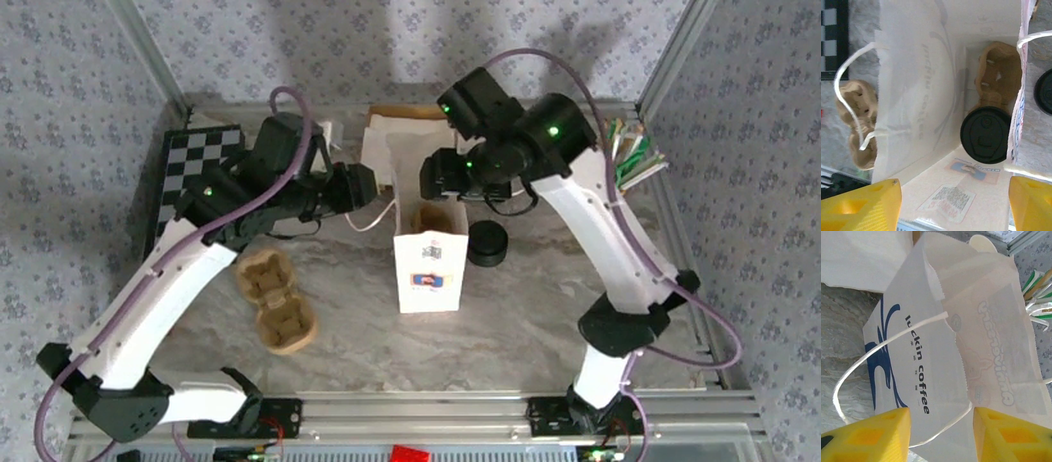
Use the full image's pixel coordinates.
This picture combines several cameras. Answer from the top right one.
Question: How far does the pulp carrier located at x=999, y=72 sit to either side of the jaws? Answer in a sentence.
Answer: For the fingers to line up with the pulp carrier located at x=999, y=72, the hand should shift 9.7 centimeters to the right.

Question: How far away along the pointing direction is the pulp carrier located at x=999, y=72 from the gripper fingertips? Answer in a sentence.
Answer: The along-axis distance from the fingertips to the pulp carrier located at x=999, y=72 works out to 31.9 centimeters.

